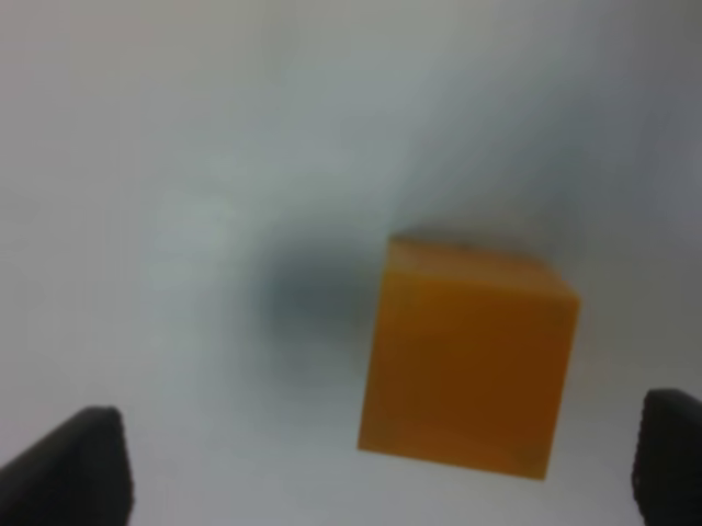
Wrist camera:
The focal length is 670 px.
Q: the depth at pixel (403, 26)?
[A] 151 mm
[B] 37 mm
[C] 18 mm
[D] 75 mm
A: [A] 151 mm
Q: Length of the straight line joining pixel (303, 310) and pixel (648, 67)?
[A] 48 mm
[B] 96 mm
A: [B] 96 mm
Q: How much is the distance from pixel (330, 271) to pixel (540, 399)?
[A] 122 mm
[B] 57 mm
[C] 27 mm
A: [B] 57 mm
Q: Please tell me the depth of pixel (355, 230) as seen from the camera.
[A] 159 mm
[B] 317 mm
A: [A] 159 mm
